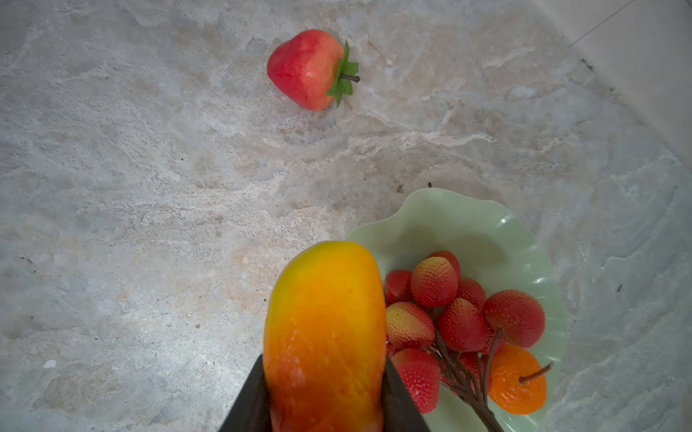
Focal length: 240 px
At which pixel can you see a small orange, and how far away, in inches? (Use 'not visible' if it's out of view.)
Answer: (518, 382), 7.5 inches
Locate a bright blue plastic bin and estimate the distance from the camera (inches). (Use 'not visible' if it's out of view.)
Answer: not visible
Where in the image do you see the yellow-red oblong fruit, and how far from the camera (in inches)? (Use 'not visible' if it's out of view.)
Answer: (325, 318), 2.9 inches
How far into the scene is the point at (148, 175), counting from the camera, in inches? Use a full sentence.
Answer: The point at (148, 175) has a depth from the camera of 8.7 inches.
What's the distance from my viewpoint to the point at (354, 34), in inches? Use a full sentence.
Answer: The camera is separated from the point at (354, 34) by 10.1 inches.
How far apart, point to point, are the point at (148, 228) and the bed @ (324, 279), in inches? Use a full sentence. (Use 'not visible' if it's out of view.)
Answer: not visible
